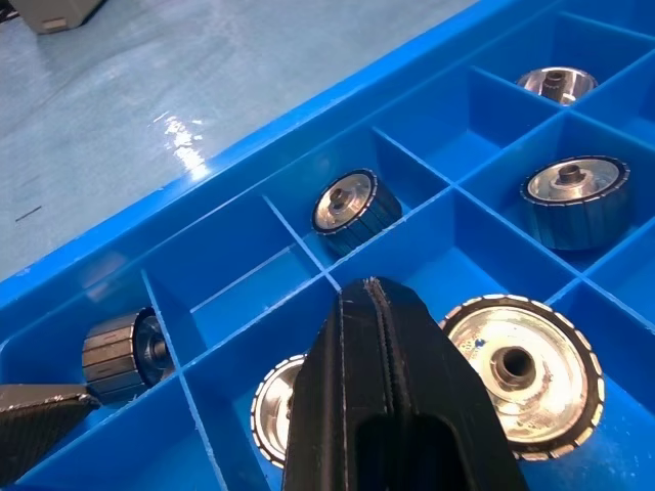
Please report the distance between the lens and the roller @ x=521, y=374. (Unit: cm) 10.3
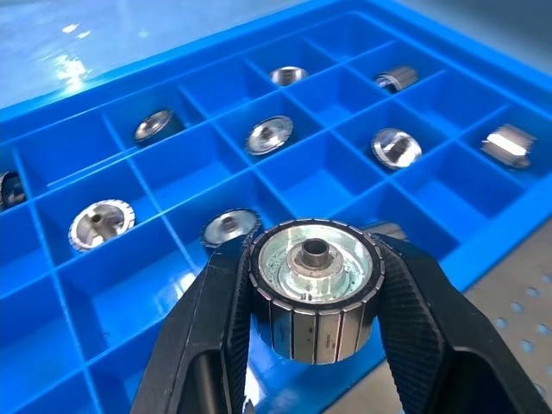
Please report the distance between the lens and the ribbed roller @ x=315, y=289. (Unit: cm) 8.0
